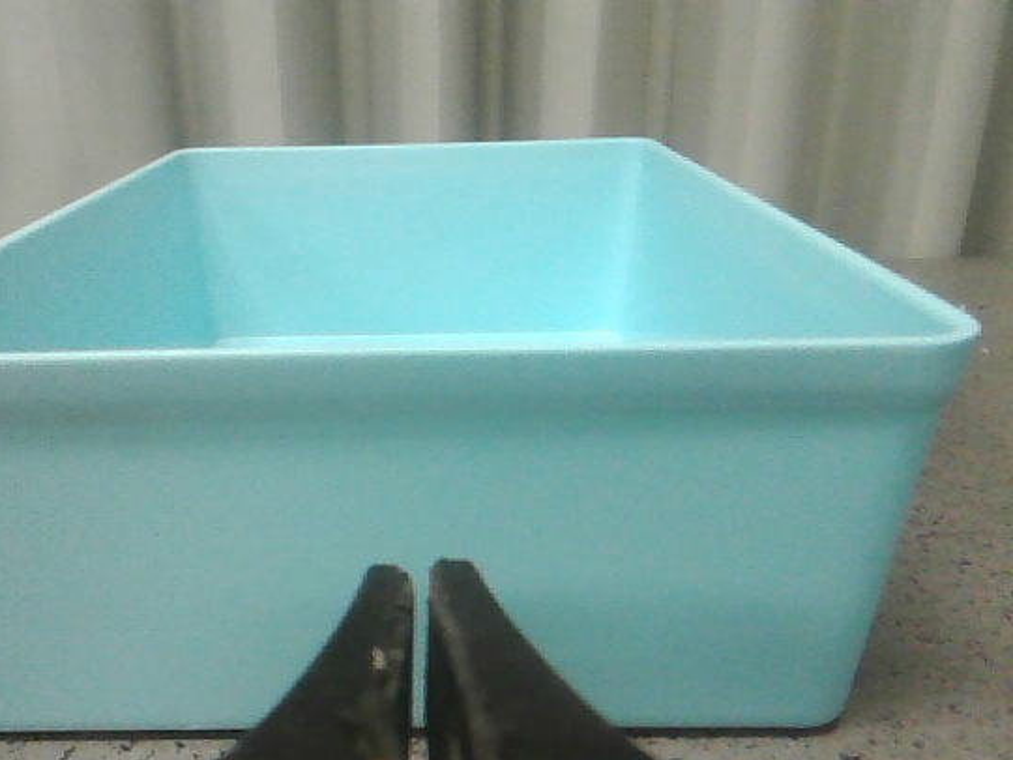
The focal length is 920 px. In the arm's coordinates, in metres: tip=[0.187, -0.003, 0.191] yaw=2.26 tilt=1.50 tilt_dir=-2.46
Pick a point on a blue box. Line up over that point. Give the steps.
Blue box: at (141, 431)
Spot straight below the gripper: below the picture
Offset right in the picture ≈ -0.054 m
Offset up in the picture ≈ 0.078 m
Picture right, in the arm's axes = (cos(yaw), sin(yaw)) = (cos(2.26), sin(2.26)) = (-0.636, 0.772)
Picture up, in the arm's axes = (-sin(yaw), cos(yaw)) = (-0.772, -0.636)
Move = offset right * picture right + offset up * picture up = -0.054 * (-0.636, 0.772) + 0.078 * (-0.772, -0.636) = (-0.026, -0.091) m
Goal = tip + move = (0.187, -0.003) + (-0.026, -0.091) = (0.161, -0.094) m
Length of the move = sqrt((-0.026)^2 + (-0.091)^2) = 0.095 m
Already lined up (within 0.02 m)? 0.095 >= 0.02, so no
